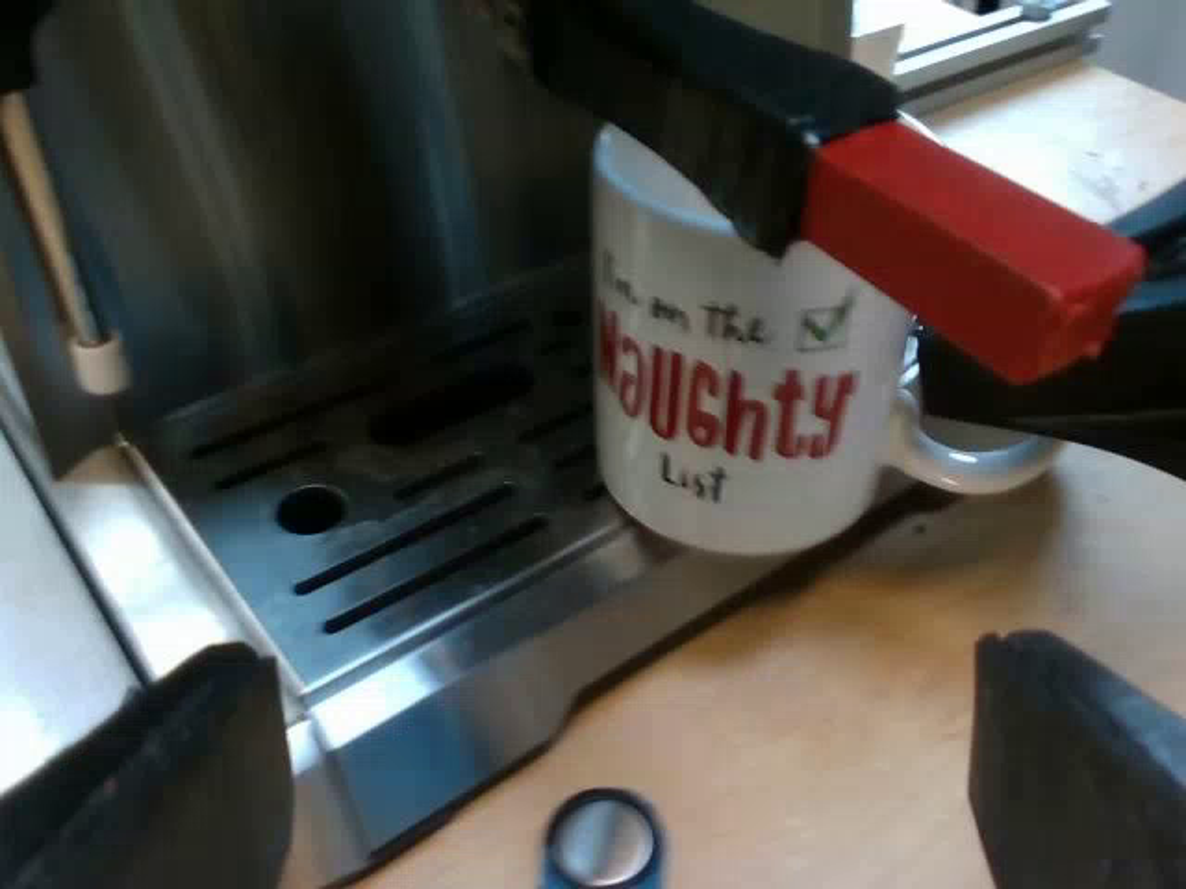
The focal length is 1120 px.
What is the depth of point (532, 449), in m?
0.322
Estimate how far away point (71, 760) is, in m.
0.091
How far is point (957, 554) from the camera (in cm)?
37.3
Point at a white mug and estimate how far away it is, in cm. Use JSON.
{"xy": [742, 408], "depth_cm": 25.6}
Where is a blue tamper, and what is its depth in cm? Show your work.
Location: (601, 843)
Edges: (545, 838), (662, 838)
Span in pixels = 662 − 545 = 117 px
Real span ≈ 2.3 cm
Distance = focal length × real span / span in pixels = 1120 × 2.3 / 117 = 22.0 cm
